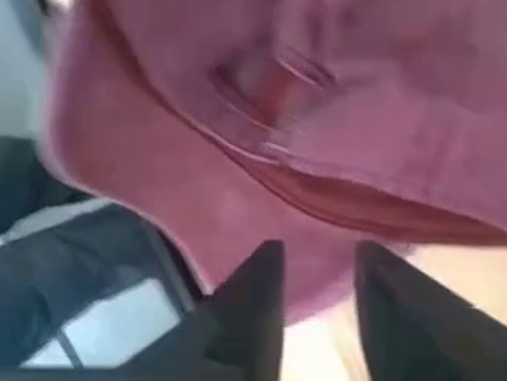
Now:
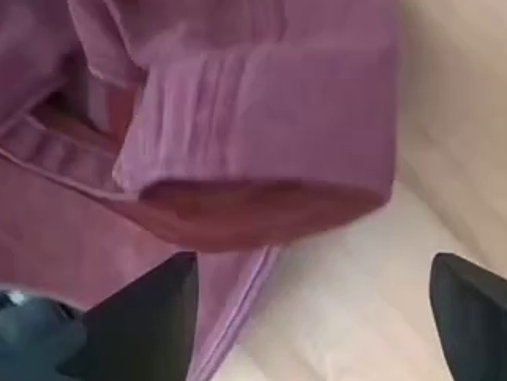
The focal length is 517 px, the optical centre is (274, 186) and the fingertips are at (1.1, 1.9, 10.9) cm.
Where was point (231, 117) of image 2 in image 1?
[440, 164]
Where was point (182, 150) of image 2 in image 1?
[390, 172]
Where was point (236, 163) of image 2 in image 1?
[436, 197]
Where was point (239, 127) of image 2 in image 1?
[445, 172]
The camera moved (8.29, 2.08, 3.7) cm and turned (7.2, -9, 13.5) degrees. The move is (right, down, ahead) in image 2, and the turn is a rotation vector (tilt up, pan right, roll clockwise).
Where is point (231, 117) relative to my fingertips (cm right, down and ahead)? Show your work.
Match in image 1: (440, 164)
Lens distortion: small
Corrected for the turn = (440, 164) rotated by (-7.2, 9, -13.5) degrees = (531, 179)
Parallax in x = 531 - 231 = 300 px
Pixels from centre = 531 - 274 = 257 px
Depth = (focal length * move right - pixels from centre * move ahead) / parallax = (517 * 8.29 - 257 * 3.7) / 300 = (4285.93 - 950.9) / 300 = 3335.03 / 300 = 11.1 cm
Right of the camera = (x - centre x) * depth / focal length = (231 - 274) * 11.1 / 517 = -0.9 cm
Down from the camera = (y - centre y) * depth / focal length = (117 - 186) * 11.1 / 517 = -1.5 cm
Offset = (right, down, depth) - fingertips = (-0.9, -1.5, 11.1) - (1.1, 1.9, 10.9) = (-2.0, -3.4, 0.2) cm
Is that point where the fingertips would close? no
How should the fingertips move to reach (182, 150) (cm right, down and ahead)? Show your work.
Match in image 1: (390, 172)
Lens distortion: small
Corrected for the turn = (390, 172) rotated by (-7.2, 9, -13.5) degrees = (480, 200)
Parallax in x = 480 - 182 = 298 px
Pixels from centre = 480 - 274 = 206 px
Depth = (focal length * move right - pixels from centre * move ahead) / parallax = (517 * 8.29 - 206 * 3.7) / 298 = (4285.93 - 762.2) / 298 = 3523.73 / 298 = 11.8 cm
Right of the camera = (x - centre x) * depth / focal length = (182 - 274) * 11.8 / 517 = -2.1 cm
Down from the camera = (y - centre y) * depth / focal length = (150 - 186) * 11.8 / 517 = -0.8 cm
Offset = (right, down, depth) - fingertips = (-2.1, -0.8, 11.8) - (1.1, 1.9, 10.9) = (-3.2, -2.7, 0.9) cm
Is that point where the fingertips would close? no
